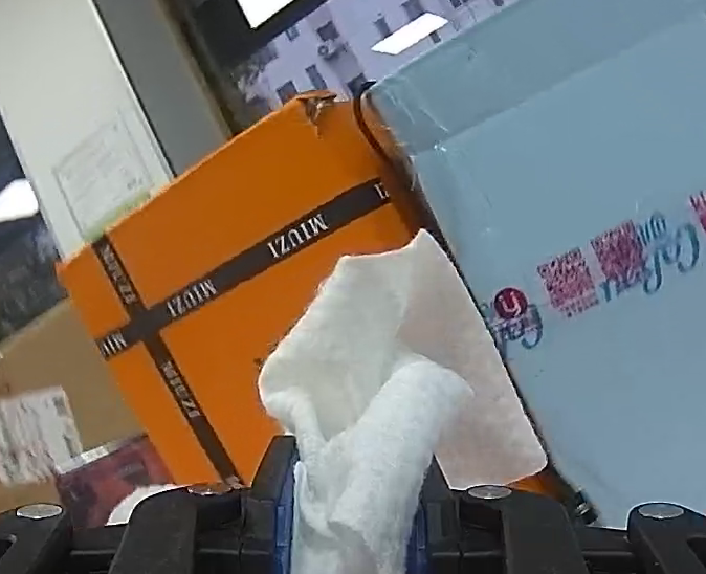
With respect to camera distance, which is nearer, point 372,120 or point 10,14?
point 372,120

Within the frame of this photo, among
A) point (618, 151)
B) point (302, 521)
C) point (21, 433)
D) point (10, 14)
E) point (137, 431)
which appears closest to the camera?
point (302, 521)

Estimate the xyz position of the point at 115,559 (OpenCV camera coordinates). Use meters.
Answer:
(-0.025, 0.029, 0.077)

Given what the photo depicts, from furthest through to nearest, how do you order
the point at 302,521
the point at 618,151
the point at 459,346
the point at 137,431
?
the point at 137,431, the point at 618,151, the point at 459,346, the point at 302,521

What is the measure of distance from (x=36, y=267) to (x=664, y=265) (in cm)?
338.0

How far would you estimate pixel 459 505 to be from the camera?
101mm

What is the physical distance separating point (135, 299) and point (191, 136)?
1.900 metres

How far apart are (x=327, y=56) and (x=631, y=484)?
3682mm

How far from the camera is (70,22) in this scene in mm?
2153

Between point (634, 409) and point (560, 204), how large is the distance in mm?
115

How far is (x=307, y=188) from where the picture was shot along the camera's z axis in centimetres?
41.3

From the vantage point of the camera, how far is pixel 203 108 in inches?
94.18

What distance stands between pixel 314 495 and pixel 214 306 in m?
0.351

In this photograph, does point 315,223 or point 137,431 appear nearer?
point 315,223

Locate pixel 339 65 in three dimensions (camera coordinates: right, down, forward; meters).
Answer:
(-0.065, -1.116, 3.850)

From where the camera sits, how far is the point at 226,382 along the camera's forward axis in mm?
464

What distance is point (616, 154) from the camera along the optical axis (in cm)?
37.9

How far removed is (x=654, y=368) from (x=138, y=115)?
6.433ft

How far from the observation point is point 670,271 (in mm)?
378

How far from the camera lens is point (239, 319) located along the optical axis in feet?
1.473

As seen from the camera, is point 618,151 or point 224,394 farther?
point 224,394

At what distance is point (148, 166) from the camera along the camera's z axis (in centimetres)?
213.8

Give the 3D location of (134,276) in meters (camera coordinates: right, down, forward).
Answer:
(-0.134, -0.007, 0.470)
